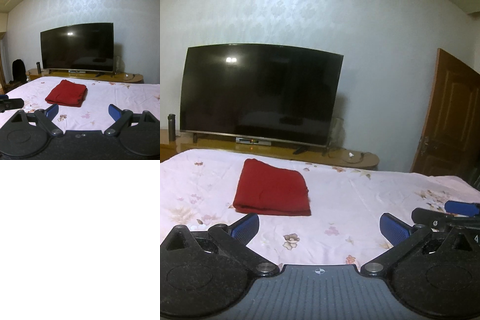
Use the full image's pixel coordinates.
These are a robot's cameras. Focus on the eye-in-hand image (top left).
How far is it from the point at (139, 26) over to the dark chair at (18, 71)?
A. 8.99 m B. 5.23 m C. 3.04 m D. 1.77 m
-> C
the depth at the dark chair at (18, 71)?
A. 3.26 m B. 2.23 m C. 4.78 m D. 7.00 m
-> B
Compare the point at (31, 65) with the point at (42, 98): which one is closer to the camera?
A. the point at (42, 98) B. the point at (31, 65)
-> A
